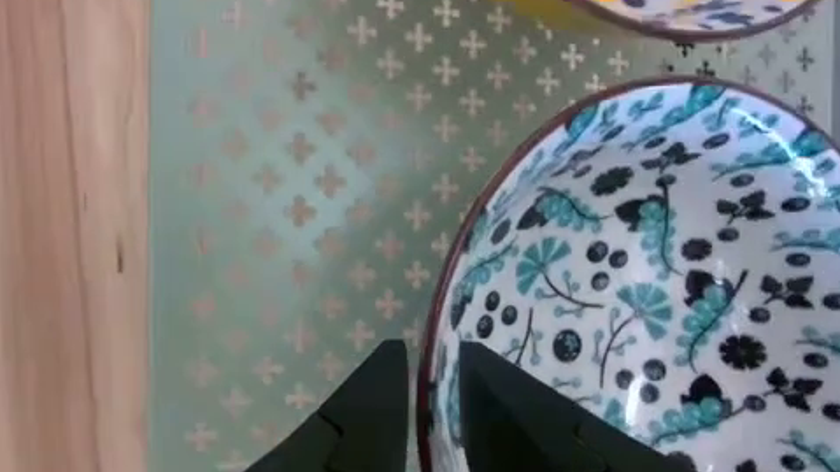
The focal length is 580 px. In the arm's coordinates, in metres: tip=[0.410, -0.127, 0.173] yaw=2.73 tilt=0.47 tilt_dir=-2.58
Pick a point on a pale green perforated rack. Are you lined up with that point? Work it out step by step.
Pale green perforated rack: at (290, 209)
Going straight down, the gripper lands at: (369, 341)
Offset right in the image ~ -0.022 m
Offset up in the image ~ 0.034 m
Image right, in the arm's axes = (cos(yaw), sin(yaw)) = (cos(2.73), sin(2.73)) = (-0.916, 0.400)
Image up, in the arm's axes = (-sin(yaw), cos(yaw)) = (-0.400, -0.916)
Move = offset right * image right + offset up * image up = -0.022 * (-0.916, 0.400) + 0.034 * (-0.400, -0.916) = (0.007, -0.040) m
Target = tip + move = (0.410, -0.127) + (0.007, -0.040) = (0.417, -0.167) m
Distance to move = sqrt(0.007**2 + (-0.040)**2) = 0.041 m
Lined up (within 0.02 m)? 0.041 >= 0.02, so no
